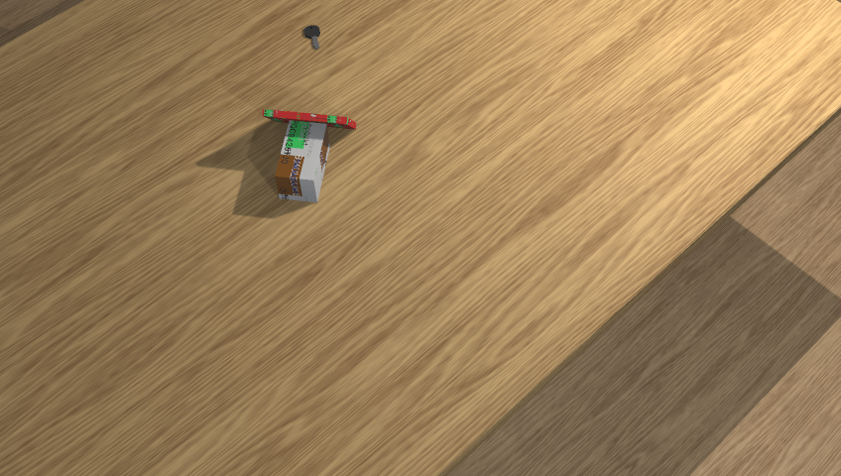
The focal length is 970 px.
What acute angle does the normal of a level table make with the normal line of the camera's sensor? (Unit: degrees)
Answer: 33°
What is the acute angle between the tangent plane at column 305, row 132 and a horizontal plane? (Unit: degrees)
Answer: 0°
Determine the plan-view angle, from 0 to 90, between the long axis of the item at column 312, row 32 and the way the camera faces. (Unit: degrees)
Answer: 14°
